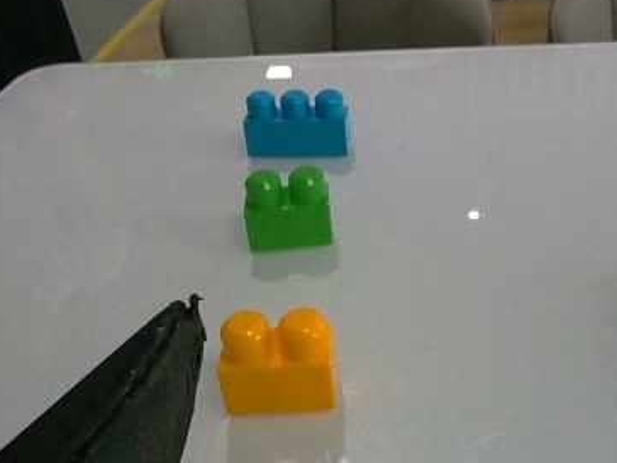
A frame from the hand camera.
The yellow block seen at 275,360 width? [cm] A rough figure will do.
approximately 6 cm
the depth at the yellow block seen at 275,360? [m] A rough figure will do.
approximately 0.37 m
